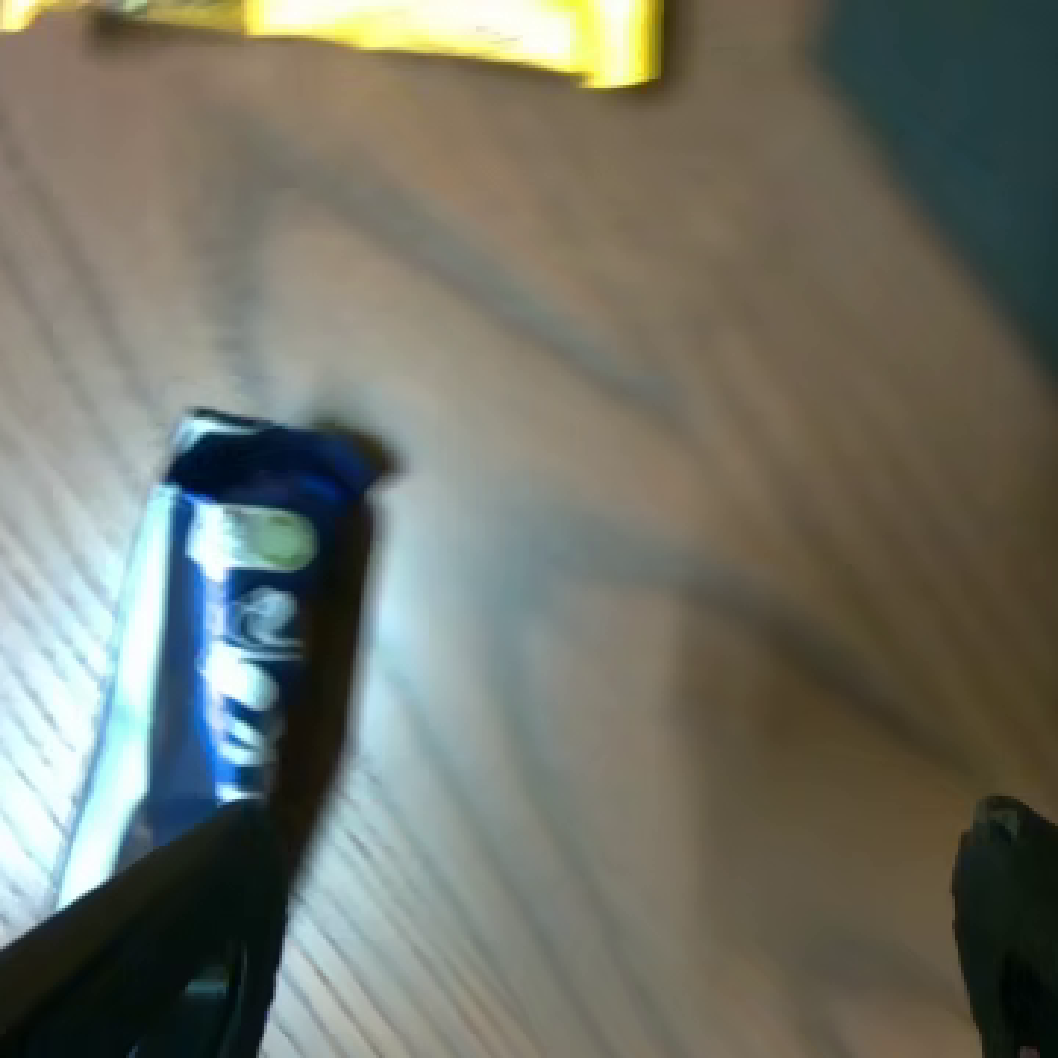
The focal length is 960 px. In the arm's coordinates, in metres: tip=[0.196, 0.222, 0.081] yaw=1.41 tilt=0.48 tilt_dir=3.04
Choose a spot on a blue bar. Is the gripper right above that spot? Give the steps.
Blue bar: pixel (236, 695)
Going straight down, the gripper lands at: (624, 728)
Error right in the image: about -0.068 m
Error up in the image: about 0.008 m
Image right, in the arm's axes = (cos(yaw), sin(yaw)) = (cos(1.41), sin(1.41)) = (0.160, 0.987)
Image up, in the arm's axes = (-sin(yaw), cos(yaw)) = (-0.987, 0.160)
Move = error right * image right + error up * image up = -0.068 * (0.160, 0.987) + 0.008 * (-0.987, 0.160) = (-0.019, -0.066) m
Target = tip + move = (0.196, 0.222) + (-0.019, -0.066) = (0.177, 0.156) m
Length of the move = sqrt((-0.019)^2 + (-0.066)^2) = 0.069 m
Lined up (within 0.02 m)? 0.069 >= 0.02, so no
